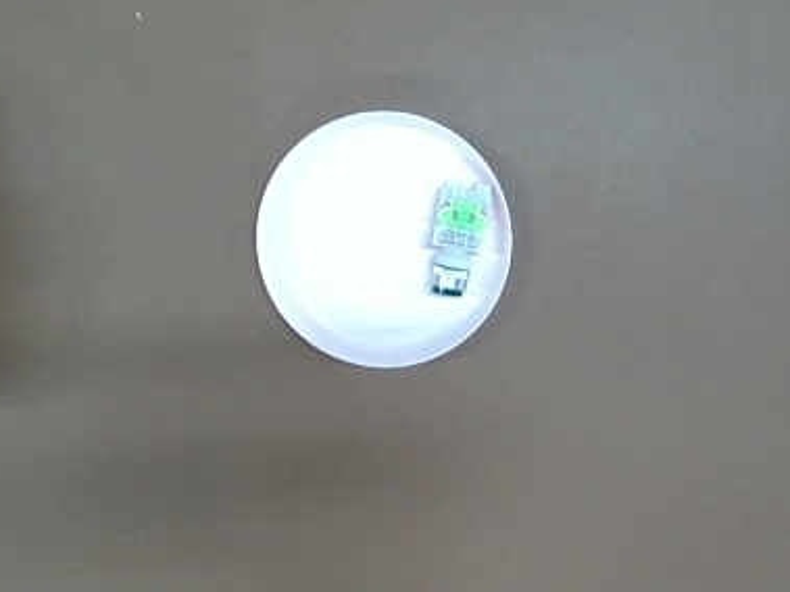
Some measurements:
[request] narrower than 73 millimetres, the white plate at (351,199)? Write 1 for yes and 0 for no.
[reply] 0
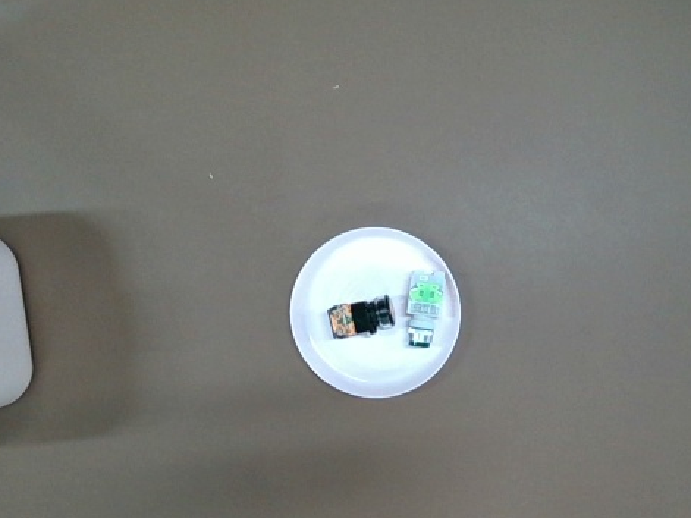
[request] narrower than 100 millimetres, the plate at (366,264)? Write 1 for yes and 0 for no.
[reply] 0
